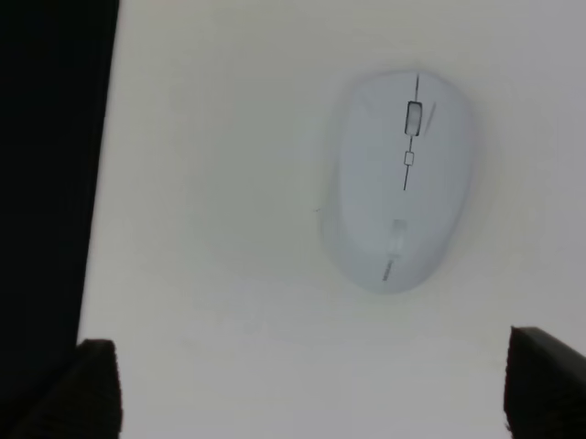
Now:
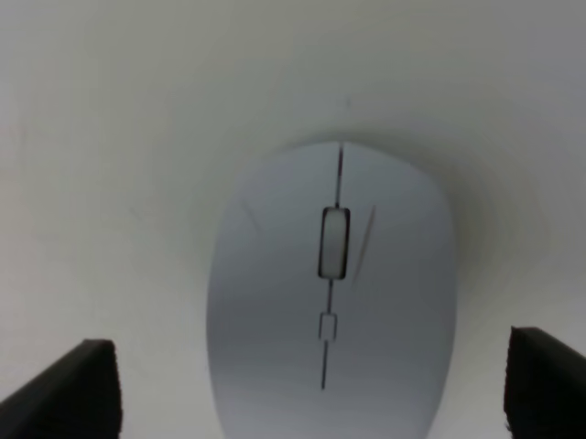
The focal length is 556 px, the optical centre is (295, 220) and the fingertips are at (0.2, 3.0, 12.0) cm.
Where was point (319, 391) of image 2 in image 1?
[400, 190]
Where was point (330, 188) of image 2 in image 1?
[411, 92]
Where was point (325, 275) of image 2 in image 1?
[408, 133]
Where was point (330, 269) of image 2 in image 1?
[411, 130]
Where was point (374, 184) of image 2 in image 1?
[434, 93]
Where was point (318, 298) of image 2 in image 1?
[404, 144]
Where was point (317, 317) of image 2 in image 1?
[403, 152]
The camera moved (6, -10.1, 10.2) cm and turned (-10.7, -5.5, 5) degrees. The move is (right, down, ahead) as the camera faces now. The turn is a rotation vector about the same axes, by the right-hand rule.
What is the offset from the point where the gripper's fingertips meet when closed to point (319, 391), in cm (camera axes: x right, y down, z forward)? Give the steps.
Same point in image 1: (400, 190)
Lens distortion: small
Corrected for the turn = (400, 190) rotated by (10.7, 5.5, -5) degrees = (453, 70)
Disparity in y = 70 - 391 = -321 px
Pixels from centre = 70 - 220 = -150 px
Depth = (focal length · move down - pixels from centre · move ahead) / disparity = (556 · (-10.1) - (-150) · 10.2) / (-321) = (-5615.6 - (-1530)) / (-321) = -4085.6 / (-321) = 12.7 cm
Right of the camera = (x - centre x) · depth / focal length = (319 - 295) · 12.7 / 556 = 0.5 cm
Down from the camera = (y - centre y) · depth / focal length = (391 - 220) · 12.7 / 556 = 3.9 cm
From the fingertips = (right, down, depth) - fingertips = (0.5, 3.9, 12.7) - (0.2, 3.0, 12.0) = (0.3, 0.9, 0.7) cm
Between the fingers? maybe
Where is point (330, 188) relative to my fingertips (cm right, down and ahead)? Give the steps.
Same point in image 1: (411, 92)
Lens distortion: small
Corrected for the turn = (411, 92) rotated by (10.7, 5.5, -5) degrees = (460, -42)
Disparity in y = -42 - 188 = -230 px
Pixels from centre = -42 - 220 = -262 px
Depth = (focal length · move down - pixels from centre · move ahead) / disparity = (556 · (-10.1) - (-262) · 10.2) / (-230) = (-5615.6 - (-2672.4)) / (-230) = -2943.2 / (-230) = 12.8 cm
Right of the camera = (x - centre x) · depth / focal length = (330 - 295) · 12.8 / 556 = 0.8 cm
Down from the camera = (y - centre y) · depth / focal length = (188 - 220) · 12.8 / 556 = -0.7 cm
From the fingertips = (right, down, depth) - fingertips = (0.8, -0.7, 12.8) - (0.2, 3.0, 12.0) = (0.6, -3.7, 0.8) cm
Between the fingers? no
